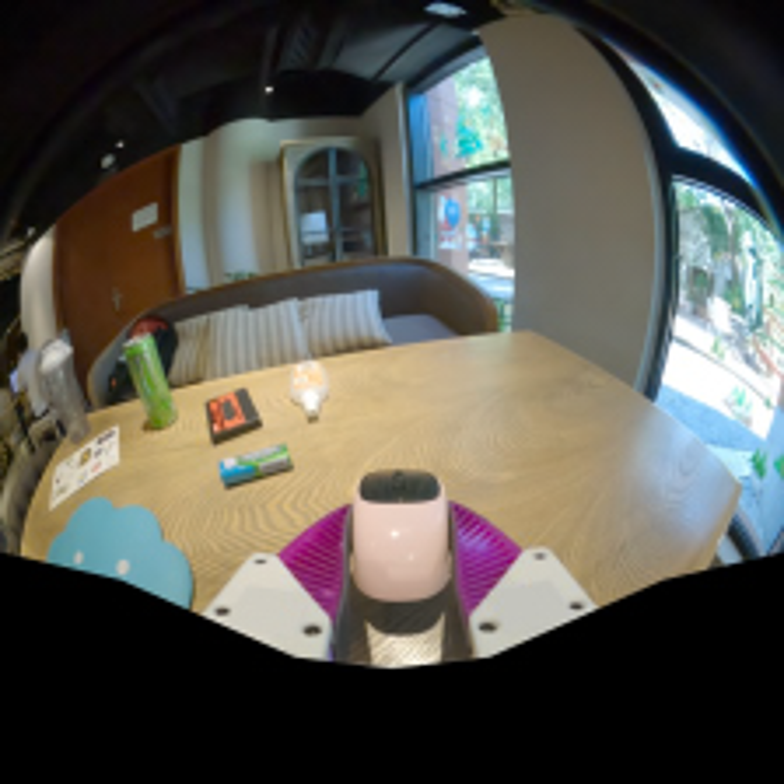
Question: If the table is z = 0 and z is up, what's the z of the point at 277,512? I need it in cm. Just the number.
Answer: 0.0

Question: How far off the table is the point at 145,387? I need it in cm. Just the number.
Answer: 7.7

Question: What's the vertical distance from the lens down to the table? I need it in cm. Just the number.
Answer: 22.3

